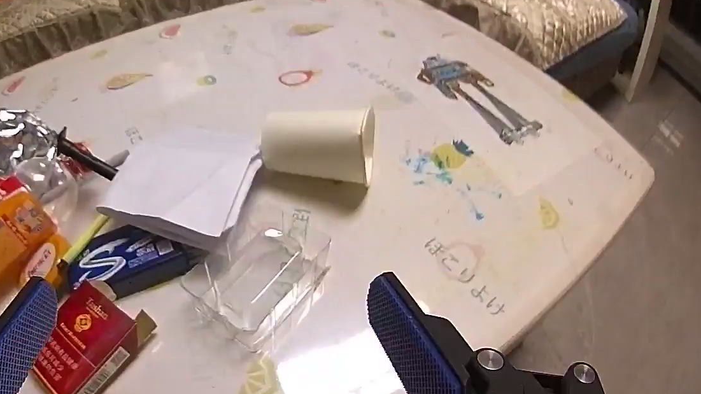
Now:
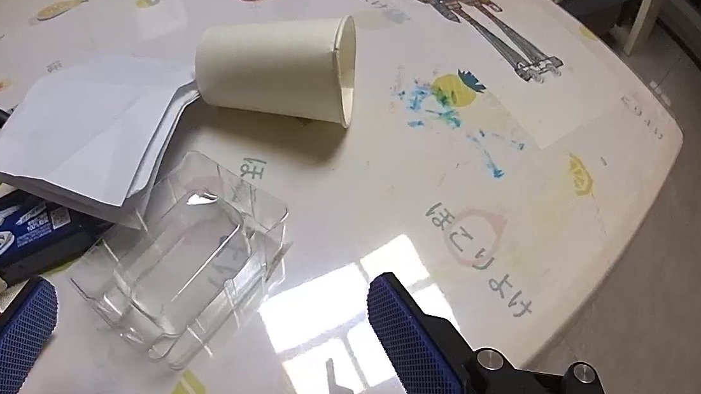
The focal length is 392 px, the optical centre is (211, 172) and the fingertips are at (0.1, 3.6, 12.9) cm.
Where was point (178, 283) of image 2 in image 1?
[253, 293]
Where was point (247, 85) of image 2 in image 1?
[297, 156]
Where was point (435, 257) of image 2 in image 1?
[430, 275]
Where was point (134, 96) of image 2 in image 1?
[220, 161]
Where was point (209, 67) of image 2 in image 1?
[271, 143]
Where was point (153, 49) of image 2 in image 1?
[216, 123]
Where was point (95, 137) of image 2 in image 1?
[195, 190]
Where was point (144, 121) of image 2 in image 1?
[230, 179]
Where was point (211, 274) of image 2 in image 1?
[276, 287]
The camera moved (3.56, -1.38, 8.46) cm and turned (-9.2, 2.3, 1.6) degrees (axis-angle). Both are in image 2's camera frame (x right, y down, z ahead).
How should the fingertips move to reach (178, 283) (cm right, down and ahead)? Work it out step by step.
In image 1: (253, 293)
Lens distortion: small
With the camera's turn undone = (253, 293) rotated by (9.2, -2.3, -1.6) degrees = (238, 226)
Disparity in x = 238 - 178 = 60 px
Pixels from centre = 238 - 211 = 27 px
Depth = (focal length * move right - pixels from centre * move ahead) / disparity = (392 * 3.56 - 27 * 8.46) / 60 = (1395.52 - 228.42) / 60 = 1167.1 / 60 = 19.5 cm
Right of the camera: about -1.7 cm
Down from the camera: about 5.7 cm
From the fingertips = (right, down, depth) - fingertips = (-1.7, 5.7, 19.5) - (0.1, 3.6, 12.9) = (-1.8, 2.1, 6.6) cm
Between the fingers? no
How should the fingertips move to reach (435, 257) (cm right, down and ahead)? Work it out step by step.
In image 1: (430, 275)
Lens distortion: too large to triangulate
Depth: about 17.1 cm
Right of the camera: about 11.3 cm
Down from the camera: about 4.3 cm
From the fingertips = (right, down, depth) - fingertips = (11.3, 4.3, 17.1) - (0.1, 3.6, 12.9) = (11.2, 0.7, 4.2) cm
Between the fingers? no
